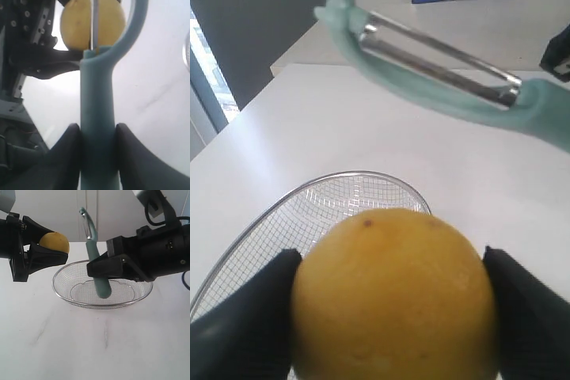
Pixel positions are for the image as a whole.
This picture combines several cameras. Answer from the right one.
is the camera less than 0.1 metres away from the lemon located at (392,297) Yes.
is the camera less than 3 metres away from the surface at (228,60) Yes.
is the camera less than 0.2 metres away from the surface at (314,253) Yes.
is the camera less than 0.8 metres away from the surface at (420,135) Yes.
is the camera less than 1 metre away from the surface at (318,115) Yes.
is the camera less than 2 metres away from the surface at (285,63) Yes.
